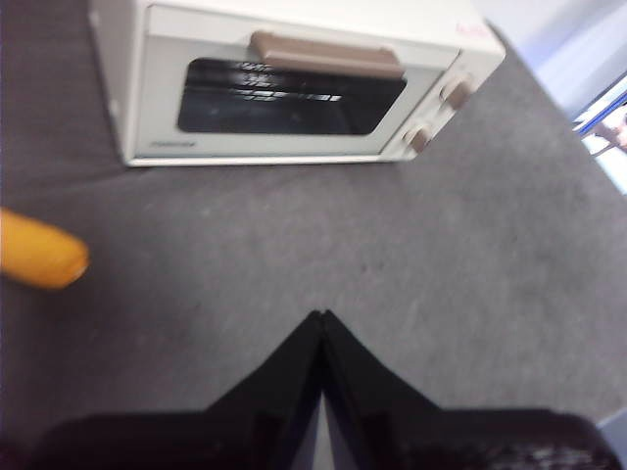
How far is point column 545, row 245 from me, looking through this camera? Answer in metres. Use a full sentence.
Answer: The distance between the lens and point column 545, row 245 is 0.659 metres.
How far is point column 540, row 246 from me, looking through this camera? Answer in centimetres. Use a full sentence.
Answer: Point column 540, row 246 sits 65.3 centimetres from the camera.
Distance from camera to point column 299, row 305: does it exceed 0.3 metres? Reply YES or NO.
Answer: YES.
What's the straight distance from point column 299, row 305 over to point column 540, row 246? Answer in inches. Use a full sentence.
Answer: Point column 299, row 305 and point column 540, row 246 sit about 15.9 inches from each other.
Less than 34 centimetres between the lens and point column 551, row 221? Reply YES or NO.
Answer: NO.
